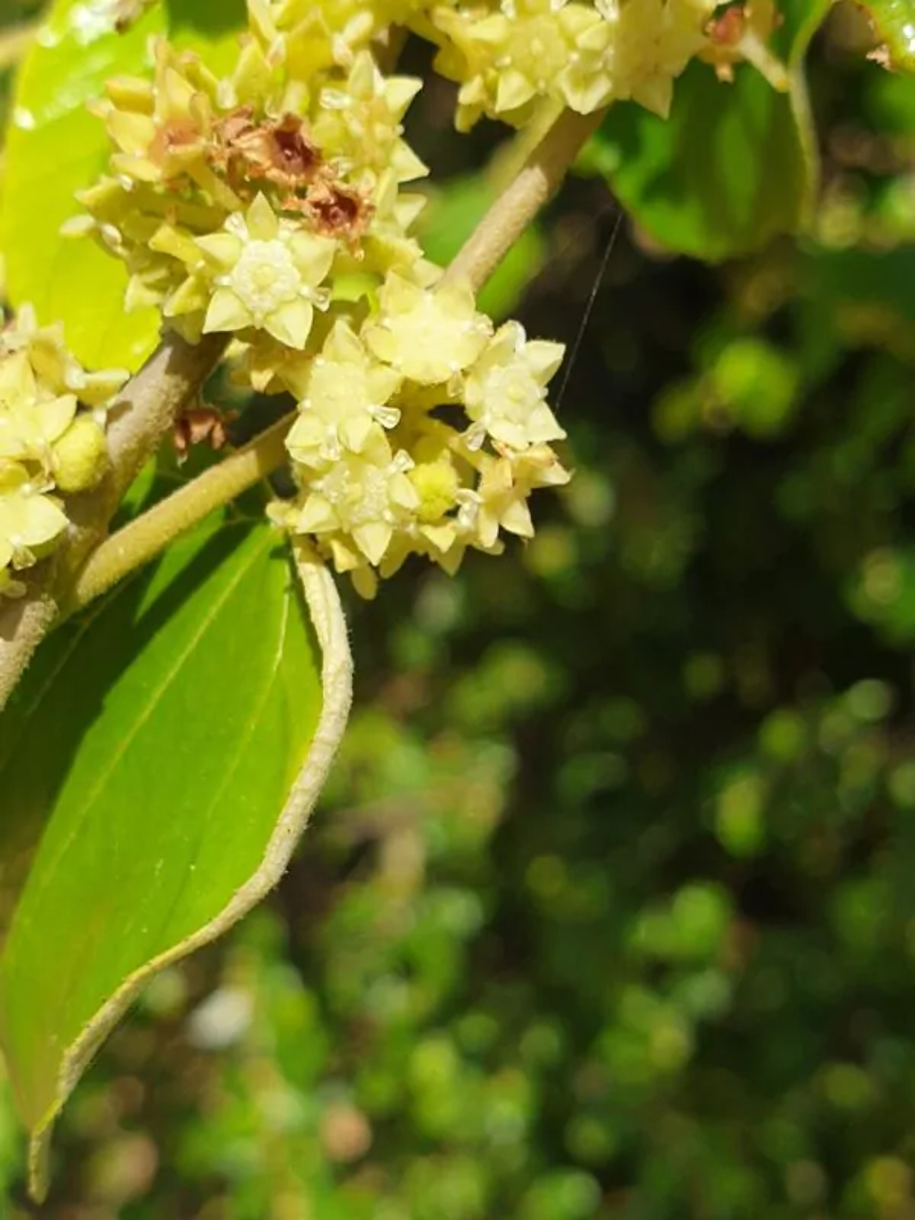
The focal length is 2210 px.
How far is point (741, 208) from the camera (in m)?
0.149
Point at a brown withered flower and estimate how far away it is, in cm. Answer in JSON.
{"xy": [267, 150], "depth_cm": 10.1}
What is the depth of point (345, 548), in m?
0.104
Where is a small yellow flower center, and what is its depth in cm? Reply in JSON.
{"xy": [266, 278], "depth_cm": 9.9}
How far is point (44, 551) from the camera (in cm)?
9.8
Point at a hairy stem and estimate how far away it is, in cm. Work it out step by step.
Position in the image: (179, 516)
Opposite edges: (63, 607), (292, 421)
Apparent span = √((292 - 63)² + (607 - 421)²) = 295 px
Real span ≈ 1.4 cm
Distance from the camera = focal length · real span / apparent span = 2210 · 1.4 / 295 = 10.5 cm
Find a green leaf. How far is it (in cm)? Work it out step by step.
Position in the image: (709, 165)
Opposite edges: (589, 154), (805, 173)
Apparent span = √((805 - 589)² + (173 - 154)²) = 217 px
Real span ≈ 1.4 cm
Distance from the camera = focal length · real span / apparent span = 2210 · 1.4 / 217 = 14.3 cm
